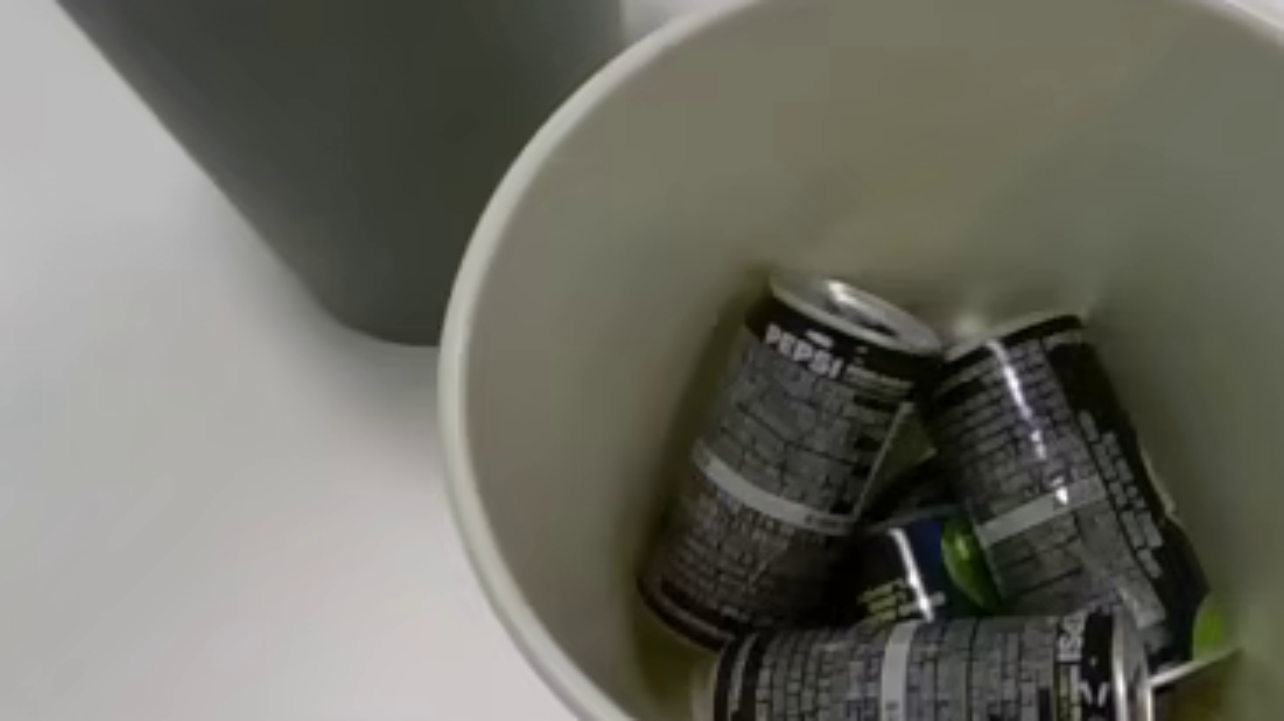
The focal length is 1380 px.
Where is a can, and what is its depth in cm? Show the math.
Position in the image: (806, 411)
Endpoints: (716, 646), (860, 293)
Size in pixels = sqrt((860 - 716)^2 + (646 - 293)^2) = 381 px
Real size: about 10.7 cm
Distance = focal length * real size / size in pixels = 1380 * 10.7 / 381 = 38.8 cm
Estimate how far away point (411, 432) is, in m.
0.548
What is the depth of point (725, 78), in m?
0.328
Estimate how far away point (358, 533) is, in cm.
53.2
